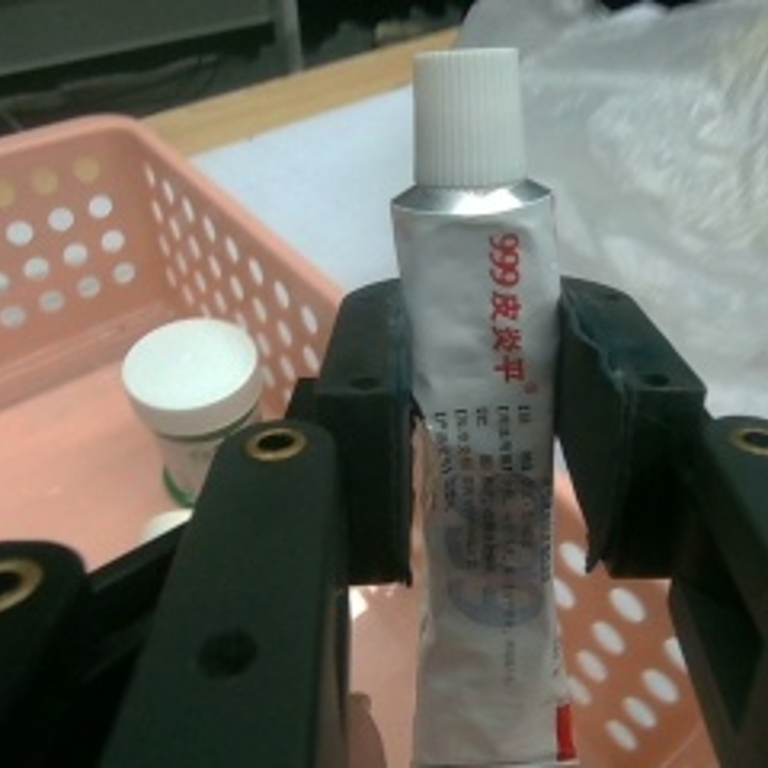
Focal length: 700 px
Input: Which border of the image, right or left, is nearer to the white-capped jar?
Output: left
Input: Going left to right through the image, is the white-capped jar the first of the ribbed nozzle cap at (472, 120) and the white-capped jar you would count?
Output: yes
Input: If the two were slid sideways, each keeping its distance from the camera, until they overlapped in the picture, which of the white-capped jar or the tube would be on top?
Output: the tube
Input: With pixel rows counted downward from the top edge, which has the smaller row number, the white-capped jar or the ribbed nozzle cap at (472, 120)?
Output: the ribbed nozzle cap
